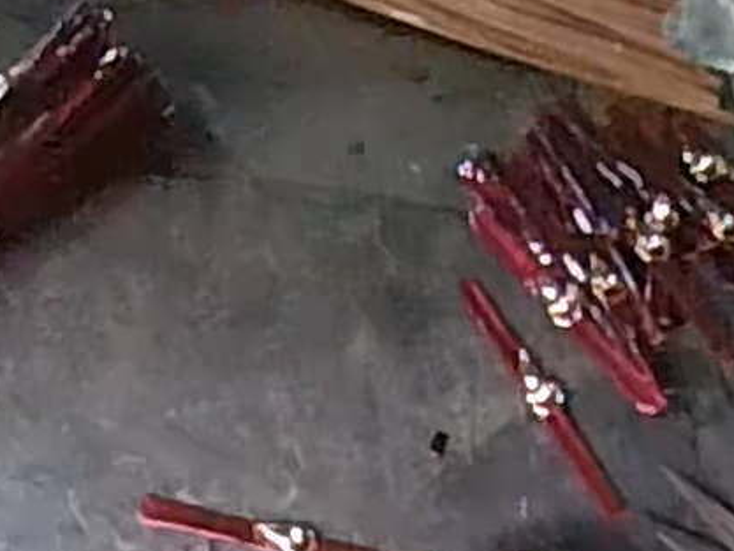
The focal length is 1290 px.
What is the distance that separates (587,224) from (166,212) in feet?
0.741

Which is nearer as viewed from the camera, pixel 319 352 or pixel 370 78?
pixel 319 352

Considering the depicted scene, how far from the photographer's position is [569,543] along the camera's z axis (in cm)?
60.9

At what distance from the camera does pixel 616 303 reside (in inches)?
25.61

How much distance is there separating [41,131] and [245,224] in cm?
12.3

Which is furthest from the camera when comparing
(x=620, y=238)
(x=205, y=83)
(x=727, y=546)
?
(x=205, y=83)

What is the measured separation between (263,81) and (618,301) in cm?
26.0

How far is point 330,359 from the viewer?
65.5cm

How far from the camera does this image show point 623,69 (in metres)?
0.785

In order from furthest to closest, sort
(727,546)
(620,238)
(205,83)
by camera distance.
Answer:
(205,83), (620,238), (727,546)

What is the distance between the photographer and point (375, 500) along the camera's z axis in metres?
0.618

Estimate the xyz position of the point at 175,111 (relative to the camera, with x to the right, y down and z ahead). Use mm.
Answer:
(-110, -94, 732)

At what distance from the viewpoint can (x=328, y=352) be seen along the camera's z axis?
65.6 cm

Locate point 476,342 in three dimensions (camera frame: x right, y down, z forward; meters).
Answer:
(0.055, 0.034, 0.656)

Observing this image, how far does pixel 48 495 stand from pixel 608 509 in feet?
0.870

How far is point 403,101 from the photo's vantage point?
76.9 centimetres

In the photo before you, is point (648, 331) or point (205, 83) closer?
point (648, 331)

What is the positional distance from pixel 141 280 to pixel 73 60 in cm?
13.2

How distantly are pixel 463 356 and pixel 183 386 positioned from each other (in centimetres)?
14.2

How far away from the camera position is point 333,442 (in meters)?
0.633

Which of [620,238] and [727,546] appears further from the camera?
[620,238]

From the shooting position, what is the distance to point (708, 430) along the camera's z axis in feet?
2.061

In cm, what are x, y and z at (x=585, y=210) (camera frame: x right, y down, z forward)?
(11.4, -3.4, 68.1)
